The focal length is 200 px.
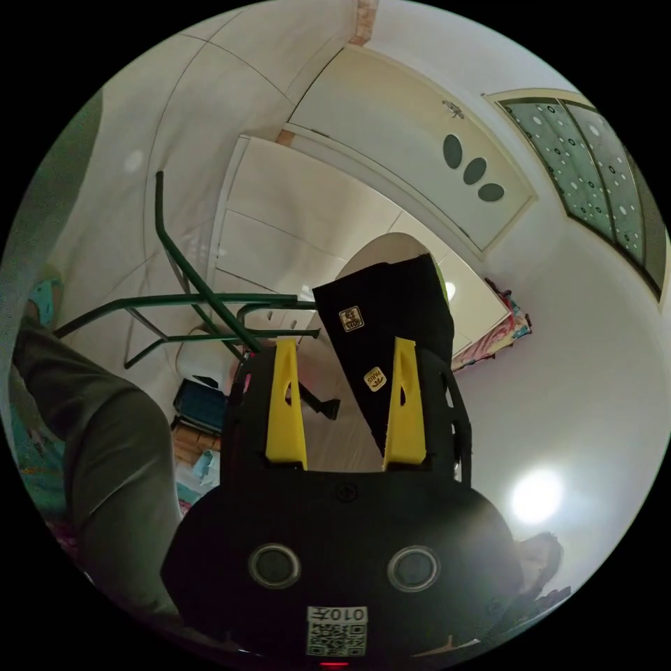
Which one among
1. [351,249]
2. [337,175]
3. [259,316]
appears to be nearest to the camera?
[337,175]

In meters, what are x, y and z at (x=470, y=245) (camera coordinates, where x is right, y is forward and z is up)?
(1.148, 1.339, 0.829)

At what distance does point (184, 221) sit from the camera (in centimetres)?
60.2

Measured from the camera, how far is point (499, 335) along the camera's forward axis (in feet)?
4.476

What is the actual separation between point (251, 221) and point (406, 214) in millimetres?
761

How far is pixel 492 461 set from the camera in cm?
135.5

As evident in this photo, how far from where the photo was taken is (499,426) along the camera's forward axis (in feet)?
4.690

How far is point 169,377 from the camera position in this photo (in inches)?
41.65

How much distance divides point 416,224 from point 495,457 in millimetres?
2128

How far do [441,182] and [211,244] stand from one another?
1.576m

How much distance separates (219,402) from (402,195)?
2048 millimetres

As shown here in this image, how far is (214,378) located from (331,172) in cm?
138.9

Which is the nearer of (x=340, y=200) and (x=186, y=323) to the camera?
(x=340, y=200)

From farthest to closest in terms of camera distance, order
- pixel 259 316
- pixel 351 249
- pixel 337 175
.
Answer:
pixel 259 316, pixel 351 249, pixel 337 175

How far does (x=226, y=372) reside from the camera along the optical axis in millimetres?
1198

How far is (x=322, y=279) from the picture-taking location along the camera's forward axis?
1.106 metres

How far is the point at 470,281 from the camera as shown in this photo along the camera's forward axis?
104.9 centimetres

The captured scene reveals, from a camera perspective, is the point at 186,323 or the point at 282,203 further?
the point at 186,323

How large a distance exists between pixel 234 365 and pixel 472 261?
2.128 meters

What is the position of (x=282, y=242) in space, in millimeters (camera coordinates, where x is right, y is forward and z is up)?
(-282, 920, 518)

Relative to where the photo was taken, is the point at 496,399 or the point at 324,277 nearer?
the point at 324,277

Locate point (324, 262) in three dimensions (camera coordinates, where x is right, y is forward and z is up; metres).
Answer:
(-0.068, 1.015, 0.433)

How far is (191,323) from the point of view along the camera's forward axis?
1.121m
